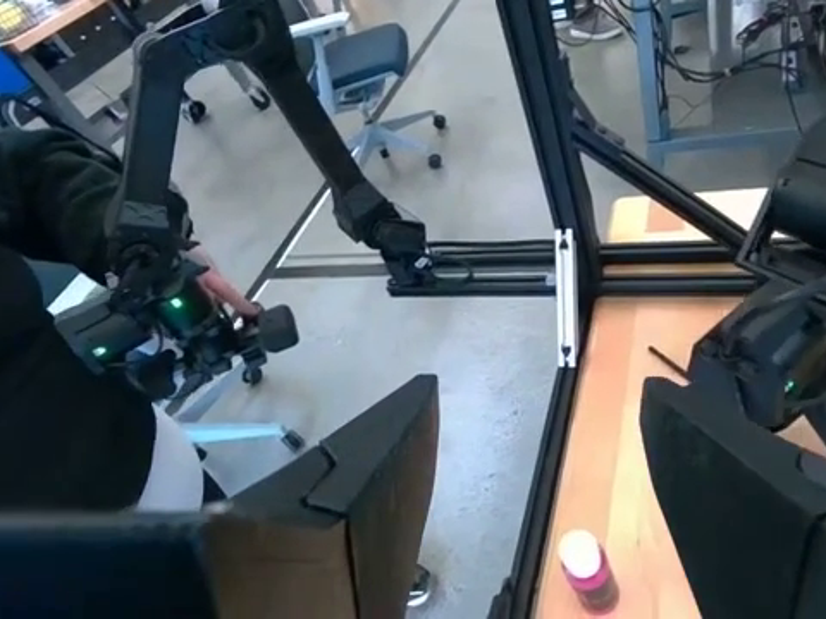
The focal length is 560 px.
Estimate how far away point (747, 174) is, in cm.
192.5
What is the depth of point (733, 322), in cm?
32.5
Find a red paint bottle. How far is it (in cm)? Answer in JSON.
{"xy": [585, 566], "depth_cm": 38.5}
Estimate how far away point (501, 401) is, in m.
1.65
